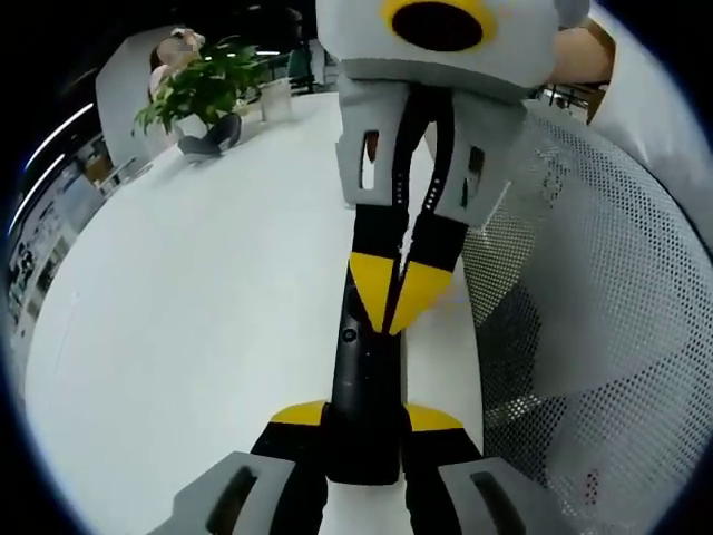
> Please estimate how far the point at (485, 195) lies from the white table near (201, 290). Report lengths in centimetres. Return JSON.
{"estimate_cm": 22.9}
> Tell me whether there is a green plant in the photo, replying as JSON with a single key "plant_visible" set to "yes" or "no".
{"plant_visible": "yes"}
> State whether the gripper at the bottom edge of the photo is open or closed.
It is closed around the object between its fingers.
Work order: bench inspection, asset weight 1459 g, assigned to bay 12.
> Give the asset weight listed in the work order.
The listed asset weight is 1459 g.
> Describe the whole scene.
Two grippers with yellow-tipped fingers meet at a long black object over a white table. A leafy green plant stands at the far end of the table, and a pale mesh surface is on the right. The background looks like an indoor workspace with ceiling lights.
